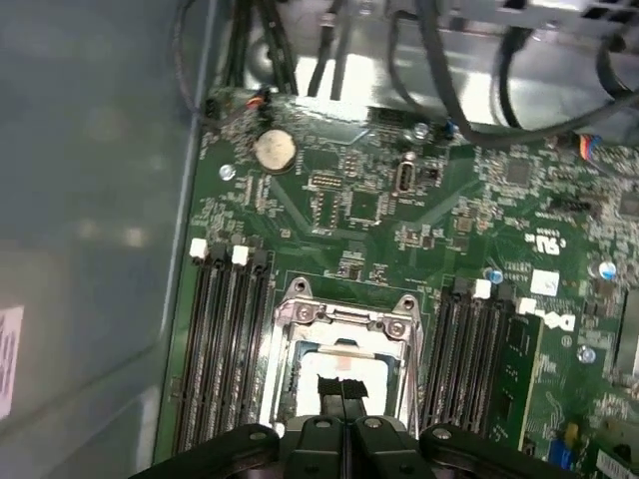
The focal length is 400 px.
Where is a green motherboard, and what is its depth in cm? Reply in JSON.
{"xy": [369, 204], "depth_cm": 20.5}
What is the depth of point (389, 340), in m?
0.199
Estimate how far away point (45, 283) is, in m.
0.114
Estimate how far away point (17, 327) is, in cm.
10.6
